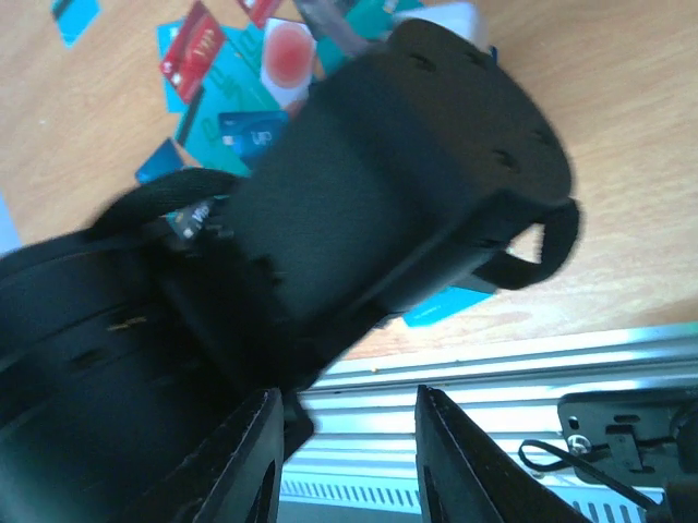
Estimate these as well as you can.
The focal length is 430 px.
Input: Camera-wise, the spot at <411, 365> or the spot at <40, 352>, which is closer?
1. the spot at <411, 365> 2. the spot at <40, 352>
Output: 2
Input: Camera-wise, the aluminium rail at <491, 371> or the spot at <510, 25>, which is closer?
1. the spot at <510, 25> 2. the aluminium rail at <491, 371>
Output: 1
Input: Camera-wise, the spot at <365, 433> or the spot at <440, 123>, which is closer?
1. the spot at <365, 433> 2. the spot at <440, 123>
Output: 2
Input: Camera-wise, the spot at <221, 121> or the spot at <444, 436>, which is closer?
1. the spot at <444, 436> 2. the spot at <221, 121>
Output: 1
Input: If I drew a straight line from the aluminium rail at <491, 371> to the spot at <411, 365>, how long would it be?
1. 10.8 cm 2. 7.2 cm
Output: 2
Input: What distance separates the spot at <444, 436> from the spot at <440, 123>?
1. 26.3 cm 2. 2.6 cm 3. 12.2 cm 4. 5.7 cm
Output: 4
